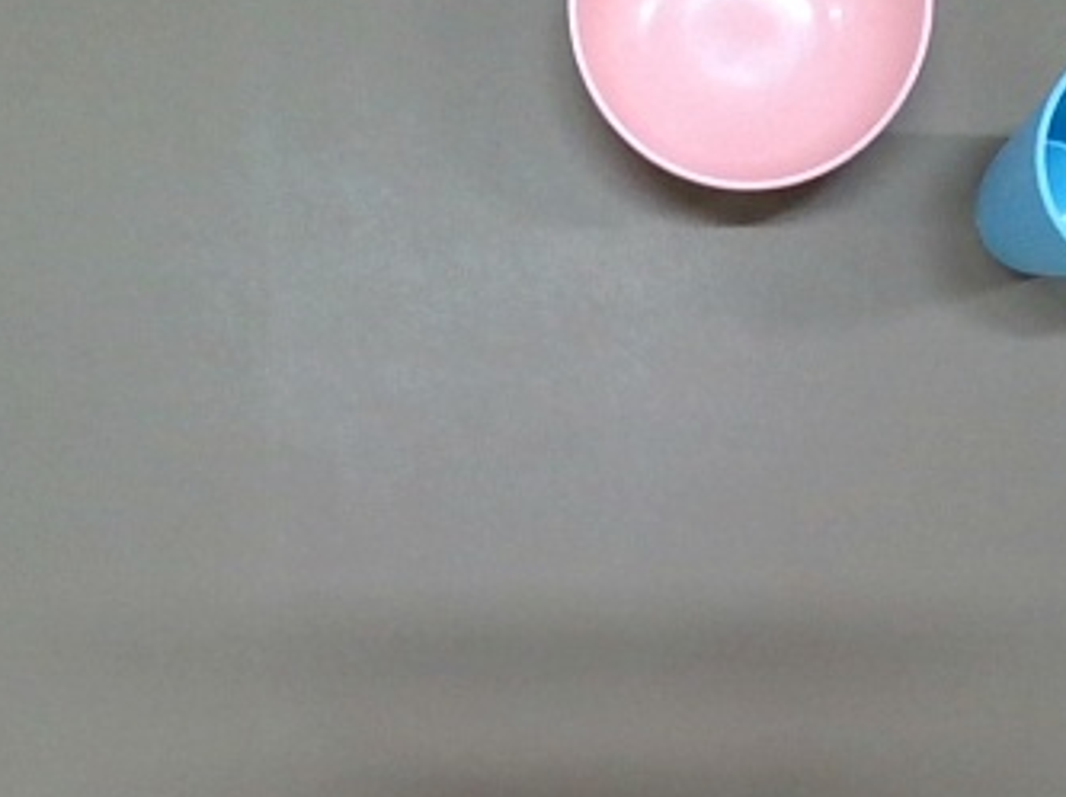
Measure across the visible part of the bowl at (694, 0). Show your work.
Physical size ≈ 13.4 cm
Endpoints: (568, 0), (929, 0)
Size in pixels = 929 − 568 = 361 px
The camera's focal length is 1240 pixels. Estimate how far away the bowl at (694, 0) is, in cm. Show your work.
Depth = focal length × physical size ÷ size in pixels = 1240 × 13.4 ÷ 361 = 46.0 cm
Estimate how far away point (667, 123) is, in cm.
49.1
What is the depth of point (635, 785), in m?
0.548
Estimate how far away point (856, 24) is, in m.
0.478
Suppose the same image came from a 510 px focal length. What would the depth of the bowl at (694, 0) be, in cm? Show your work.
Depth = focal length × physical size ÷ size in pixels = 510 × 13.4 ÷ 361 = 18.9 cm
